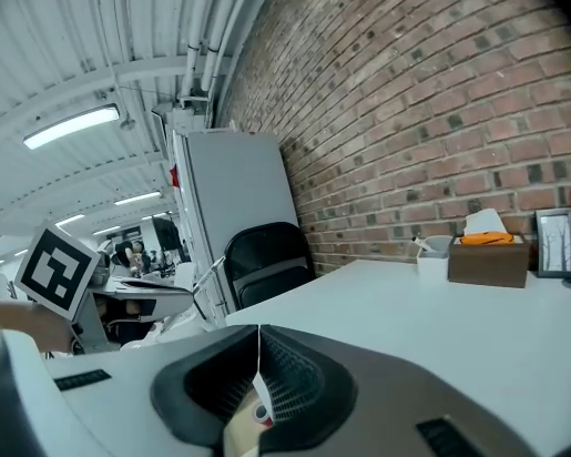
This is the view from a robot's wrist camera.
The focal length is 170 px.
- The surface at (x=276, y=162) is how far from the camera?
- About 92.7 cm.
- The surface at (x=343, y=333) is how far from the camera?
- About 29.5 cm.
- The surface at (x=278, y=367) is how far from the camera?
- About 7.6 cm.
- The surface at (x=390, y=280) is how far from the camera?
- About 46.6 cm.
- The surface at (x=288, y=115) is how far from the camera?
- About 90.4 cm.
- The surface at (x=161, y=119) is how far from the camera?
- About 166.4 cm.
